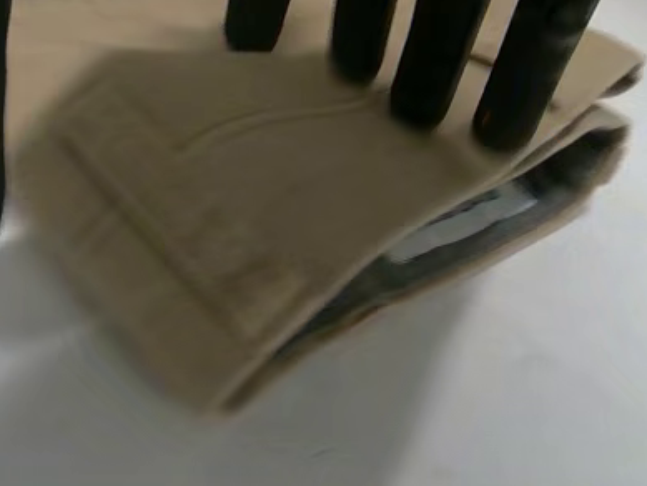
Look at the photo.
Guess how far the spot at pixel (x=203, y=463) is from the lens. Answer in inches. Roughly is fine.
about 5 inches
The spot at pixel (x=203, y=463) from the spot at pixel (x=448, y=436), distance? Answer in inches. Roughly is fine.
about 2 inches
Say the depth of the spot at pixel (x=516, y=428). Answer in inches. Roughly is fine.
about 6 inches
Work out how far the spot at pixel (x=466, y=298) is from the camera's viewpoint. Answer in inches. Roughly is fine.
about 7 inches
